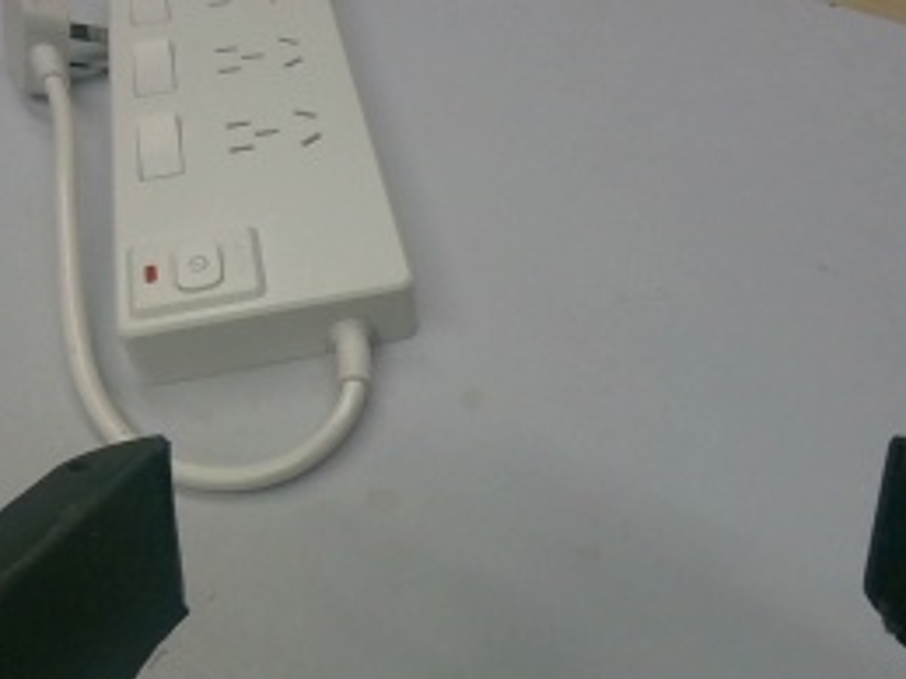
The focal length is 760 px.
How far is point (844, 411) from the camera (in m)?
0.234
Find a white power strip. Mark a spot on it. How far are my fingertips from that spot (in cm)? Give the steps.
Where the fingertips would meet: pixel (510, 463), depth ≈ 11.2 cm
White power strip: pixel (257, 236), depth ≈ 23.2 cm
Forward = object depth − fingertip depth = 23.2 − 11.2 = 12.0 cm
Right of the fingertips ≈ -6.8 cm
Down from the fingertips ≈ -6.2 cm
Distance = √(forward² + right² + down²) = √(12.0² + (-6.8)² + (-6.2)²) = 15.1 cm
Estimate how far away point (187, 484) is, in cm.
21.1
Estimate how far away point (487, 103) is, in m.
0.307
